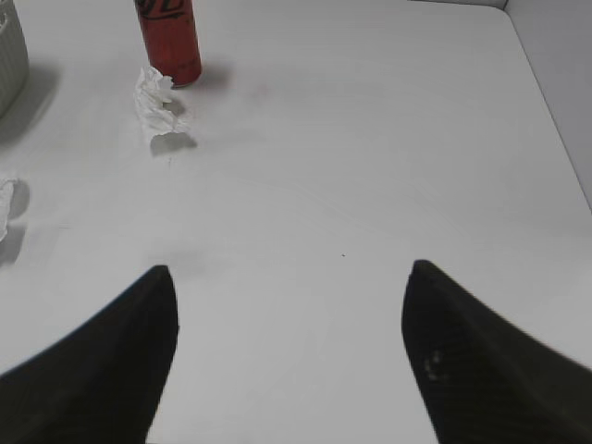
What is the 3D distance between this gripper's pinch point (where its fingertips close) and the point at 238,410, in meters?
0.22

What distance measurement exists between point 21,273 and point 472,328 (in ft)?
1.24

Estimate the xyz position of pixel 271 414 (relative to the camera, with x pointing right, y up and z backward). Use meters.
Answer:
(-0.018, -0.141, -0.307)

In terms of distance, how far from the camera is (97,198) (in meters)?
0.41

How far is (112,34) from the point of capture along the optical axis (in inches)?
22.07

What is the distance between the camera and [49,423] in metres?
0.06

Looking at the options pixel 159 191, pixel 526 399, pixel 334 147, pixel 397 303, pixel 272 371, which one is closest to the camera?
pixel 526 399

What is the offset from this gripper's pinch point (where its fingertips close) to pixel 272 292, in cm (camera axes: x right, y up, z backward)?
(-1.9, -4.4, -24.0)

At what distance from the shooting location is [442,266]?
0.38 meters

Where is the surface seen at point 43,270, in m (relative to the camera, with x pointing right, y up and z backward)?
(-0.204, -0.052, -0.366)

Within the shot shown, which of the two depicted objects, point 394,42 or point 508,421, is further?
point 394,42

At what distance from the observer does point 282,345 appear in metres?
0.34

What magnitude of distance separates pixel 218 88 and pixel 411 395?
1.199ft

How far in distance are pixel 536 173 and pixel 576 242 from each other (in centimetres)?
8.1

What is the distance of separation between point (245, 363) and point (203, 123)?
25.5cm

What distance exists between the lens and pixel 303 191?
42.5 centimetres

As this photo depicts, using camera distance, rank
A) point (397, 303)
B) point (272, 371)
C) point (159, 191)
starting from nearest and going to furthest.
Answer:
point (272, 371) → point (397, 303) → point (159, 191)

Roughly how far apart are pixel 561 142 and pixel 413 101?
15.7 cm

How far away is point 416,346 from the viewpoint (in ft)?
0.36

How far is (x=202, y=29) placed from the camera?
57.6cm

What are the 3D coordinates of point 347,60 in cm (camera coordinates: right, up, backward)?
(5.9, 17.4, -54.9)

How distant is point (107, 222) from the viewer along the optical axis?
0.40 metres

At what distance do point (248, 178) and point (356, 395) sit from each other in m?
0.21

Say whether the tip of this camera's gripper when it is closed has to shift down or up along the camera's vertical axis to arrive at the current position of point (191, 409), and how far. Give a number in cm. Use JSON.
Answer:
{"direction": "down", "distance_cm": 11.2}

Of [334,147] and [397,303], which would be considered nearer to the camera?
[397,303]

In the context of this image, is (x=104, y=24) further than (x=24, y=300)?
Yes

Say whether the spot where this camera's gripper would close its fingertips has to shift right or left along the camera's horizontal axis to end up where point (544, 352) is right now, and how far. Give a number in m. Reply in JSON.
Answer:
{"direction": "right", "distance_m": 0.043}
